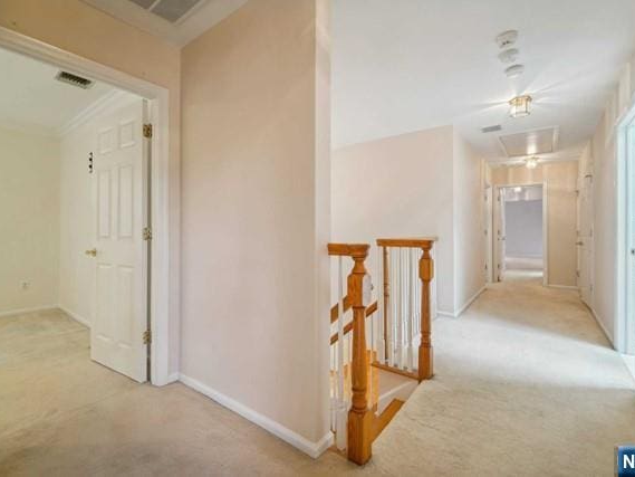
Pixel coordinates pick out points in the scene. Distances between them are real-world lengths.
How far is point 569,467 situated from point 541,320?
2.75 metres

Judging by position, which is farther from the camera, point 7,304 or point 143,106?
point 7,304

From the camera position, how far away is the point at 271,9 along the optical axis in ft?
5.38

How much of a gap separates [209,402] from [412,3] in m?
2.79

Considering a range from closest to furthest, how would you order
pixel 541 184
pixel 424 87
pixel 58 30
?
pixel 58 30, pixel 424 87, pixel 541 184

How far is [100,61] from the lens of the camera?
1858 millimetres

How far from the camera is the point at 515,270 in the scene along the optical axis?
7.69 meters

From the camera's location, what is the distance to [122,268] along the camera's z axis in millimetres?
2348

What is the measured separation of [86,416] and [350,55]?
3.05 m

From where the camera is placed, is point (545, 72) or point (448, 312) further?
point (448, 312)

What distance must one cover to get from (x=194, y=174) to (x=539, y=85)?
3143 millimetres

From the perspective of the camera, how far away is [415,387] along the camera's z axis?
2.14 meters

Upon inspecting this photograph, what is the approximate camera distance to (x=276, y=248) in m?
1.62

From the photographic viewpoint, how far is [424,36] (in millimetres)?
2028

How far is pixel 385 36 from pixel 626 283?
9.77ft

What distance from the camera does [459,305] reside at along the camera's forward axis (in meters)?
3.85

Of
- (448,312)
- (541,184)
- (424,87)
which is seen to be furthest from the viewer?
(541,184)

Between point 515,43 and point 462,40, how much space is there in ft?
1.25

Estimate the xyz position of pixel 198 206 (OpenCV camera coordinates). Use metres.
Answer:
(-0.83, -0.23, 2.10)

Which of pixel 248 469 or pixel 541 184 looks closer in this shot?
pixel 248 469

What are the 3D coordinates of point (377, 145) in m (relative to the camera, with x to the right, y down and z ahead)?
(0.91, -1.40, 4.41)

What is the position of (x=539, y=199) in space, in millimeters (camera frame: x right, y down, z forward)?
(7443, -1308, 9579)

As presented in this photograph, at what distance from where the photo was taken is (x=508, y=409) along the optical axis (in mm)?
1781
